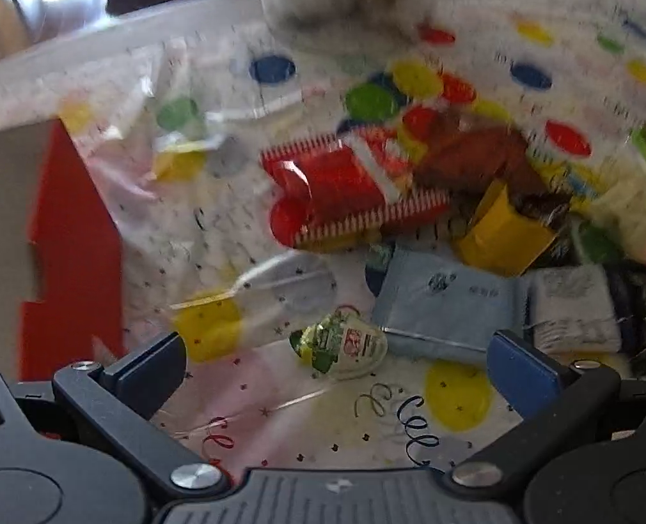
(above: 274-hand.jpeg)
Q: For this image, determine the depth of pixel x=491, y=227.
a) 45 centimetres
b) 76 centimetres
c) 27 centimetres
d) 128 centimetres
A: c) 27 centimetres
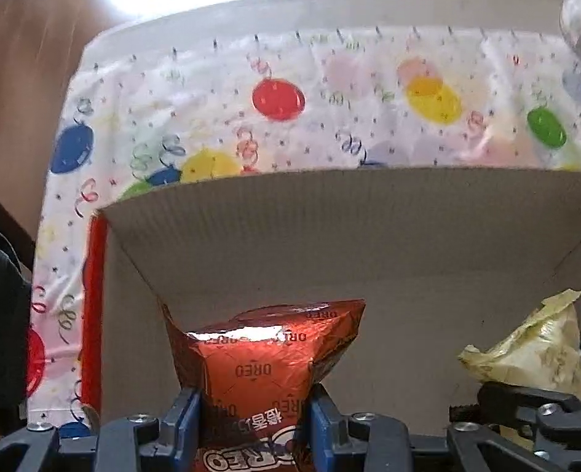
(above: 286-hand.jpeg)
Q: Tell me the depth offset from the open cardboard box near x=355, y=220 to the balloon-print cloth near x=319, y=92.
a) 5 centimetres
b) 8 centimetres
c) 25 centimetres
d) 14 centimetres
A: d) 14 centimetres
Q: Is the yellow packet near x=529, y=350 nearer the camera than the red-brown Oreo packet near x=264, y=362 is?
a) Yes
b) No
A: b) No
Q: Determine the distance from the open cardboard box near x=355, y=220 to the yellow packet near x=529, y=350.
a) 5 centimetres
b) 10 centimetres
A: b) 10 centimetres
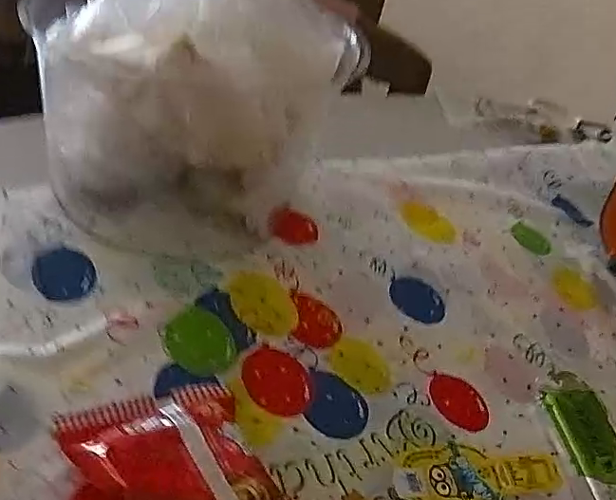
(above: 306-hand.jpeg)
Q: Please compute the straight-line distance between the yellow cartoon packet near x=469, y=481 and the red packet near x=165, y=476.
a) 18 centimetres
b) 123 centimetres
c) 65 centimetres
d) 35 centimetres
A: a) 18 centimetres
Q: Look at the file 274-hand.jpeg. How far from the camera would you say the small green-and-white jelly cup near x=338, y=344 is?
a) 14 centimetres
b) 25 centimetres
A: b) 25 centimetres
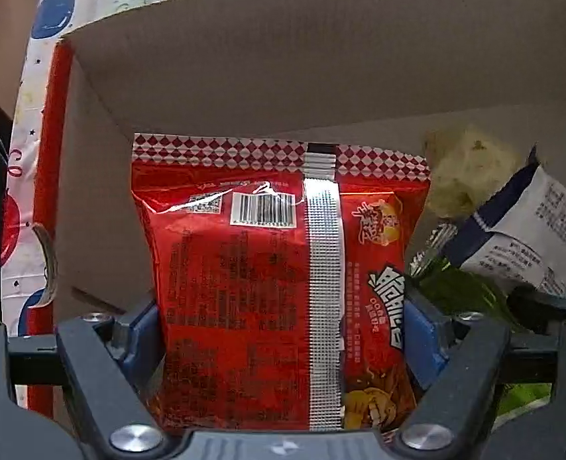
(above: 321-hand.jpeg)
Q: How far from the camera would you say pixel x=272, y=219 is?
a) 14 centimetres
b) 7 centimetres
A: a) 14 centimetres
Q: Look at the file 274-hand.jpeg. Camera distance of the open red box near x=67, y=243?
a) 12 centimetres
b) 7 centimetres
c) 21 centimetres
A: c) 21 centimetres
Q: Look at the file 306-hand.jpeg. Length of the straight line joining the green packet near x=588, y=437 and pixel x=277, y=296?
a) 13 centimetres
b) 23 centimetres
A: b) 23 centimetres
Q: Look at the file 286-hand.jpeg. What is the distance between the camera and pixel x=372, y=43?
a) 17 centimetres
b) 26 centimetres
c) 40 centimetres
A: c) 40 centimetres
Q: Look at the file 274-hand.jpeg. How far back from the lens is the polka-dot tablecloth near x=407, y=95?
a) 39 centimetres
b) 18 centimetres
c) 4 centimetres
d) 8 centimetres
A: a) 39 centimetres
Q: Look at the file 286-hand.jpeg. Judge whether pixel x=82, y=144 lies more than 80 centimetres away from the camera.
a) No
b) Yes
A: a) No
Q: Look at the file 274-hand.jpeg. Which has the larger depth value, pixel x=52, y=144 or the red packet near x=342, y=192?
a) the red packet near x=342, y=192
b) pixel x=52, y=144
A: a) the red packet near x=342, y=192
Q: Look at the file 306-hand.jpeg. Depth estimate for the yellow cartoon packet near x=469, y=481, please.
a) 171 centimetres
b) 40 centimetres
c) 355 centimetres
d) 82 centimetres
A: b) 40 centimetres
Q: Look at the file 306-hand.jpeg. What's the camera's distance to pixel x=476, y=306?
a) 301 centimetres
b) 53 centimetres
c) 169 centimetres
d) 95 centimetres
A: b) 53 centimetres
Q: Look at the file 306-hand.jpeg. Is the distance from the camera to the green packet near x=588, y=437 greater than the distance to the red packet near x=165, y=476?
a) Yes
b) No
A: a) Yes
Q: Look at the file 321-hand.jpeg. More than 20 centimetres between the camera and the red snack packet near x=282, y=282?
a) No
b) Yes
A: a) No
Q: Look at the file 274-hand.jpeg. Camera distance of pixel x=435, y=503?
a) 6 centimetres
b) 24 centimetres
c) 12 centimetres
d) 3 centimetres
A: a) 6 centimetres
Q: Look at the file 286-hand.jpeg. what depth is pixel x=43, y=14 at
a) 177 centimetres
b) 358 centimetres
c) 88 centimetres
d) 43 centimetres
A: a) 177 centimetres
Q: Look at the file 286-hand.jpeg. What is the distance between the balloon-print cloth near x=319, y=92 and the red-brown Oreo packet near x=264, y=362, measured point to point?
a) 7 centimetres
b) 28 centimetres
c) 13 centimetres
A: b) 28 centimetres
